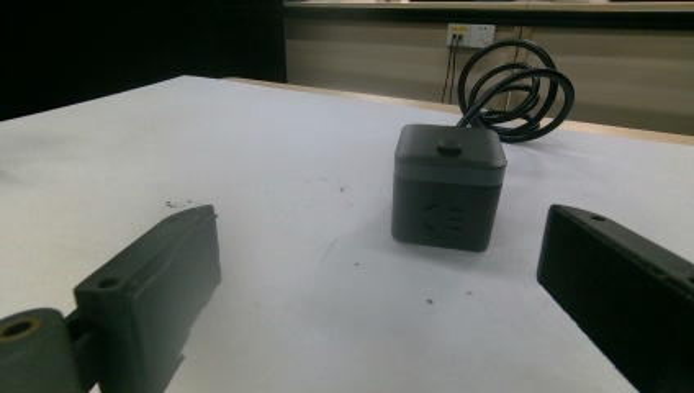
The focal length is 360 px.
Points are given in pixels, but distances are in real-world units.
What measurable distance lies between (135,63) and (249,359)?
0.97m

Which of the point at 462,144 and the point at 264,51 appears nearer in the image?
the point at 462,144

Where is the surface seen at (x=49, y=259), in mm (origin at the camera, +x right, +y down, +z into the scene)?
(-181, 39, 216)

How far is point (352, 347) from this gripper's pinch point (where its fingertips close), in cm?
7.5

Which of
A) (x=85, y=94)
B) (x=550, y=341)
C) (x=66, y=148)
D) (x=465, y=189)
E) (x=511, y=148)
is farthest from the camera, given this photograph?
(x=85, y=94)

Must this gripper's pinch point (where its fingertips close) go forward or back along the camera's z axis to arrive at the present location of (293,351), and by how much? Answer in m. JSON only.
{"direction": "forward", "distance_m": 0.044}

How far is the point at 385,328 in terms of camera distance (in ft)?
0.54

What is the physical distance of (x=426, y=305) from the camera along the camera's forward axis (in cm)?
17.6

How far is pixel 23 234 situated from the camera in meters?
0.24

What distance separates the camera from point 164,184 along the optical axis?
294mm

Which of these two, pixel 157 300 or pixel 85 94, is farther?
pixel 85 94

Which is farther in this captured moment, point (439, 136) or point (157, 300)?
point (439, 136)

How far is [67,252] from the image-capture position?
0.723 ft

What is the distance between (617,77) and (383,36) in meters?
0.86

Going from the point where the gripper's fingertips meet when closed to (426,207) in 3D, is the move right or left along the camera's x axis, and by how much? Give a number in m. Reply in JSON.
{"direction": "right", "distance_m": 0.036}

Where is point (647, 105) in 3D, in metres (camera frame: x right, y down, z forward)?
(1.025, -0.308, 1.203)

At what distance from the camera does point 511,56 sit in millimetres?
1317

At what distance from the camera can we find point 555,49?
1.25 meters

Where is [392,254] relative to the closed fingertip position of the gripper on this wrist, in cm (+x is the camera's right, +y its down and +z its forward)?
(1.8, 2.8, 9.8)

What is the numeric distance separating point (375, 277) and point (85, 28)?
3.065ft

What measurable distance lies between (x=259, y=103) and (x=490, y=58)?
3.832 feet

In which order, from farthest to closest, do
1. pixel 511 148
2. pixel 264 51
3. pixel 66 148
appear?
1. pixel 264 51
2. pixel 66 148
3. pixel 511 148

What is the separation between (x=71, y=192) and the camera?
0.29 m

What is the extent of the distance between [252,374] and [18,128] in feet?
1.55

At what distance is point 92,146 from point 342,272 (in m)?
0.33

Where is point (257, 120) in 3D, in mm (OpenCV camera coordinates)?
(-105, -90, 422)

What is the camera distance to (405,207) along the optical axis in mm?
205
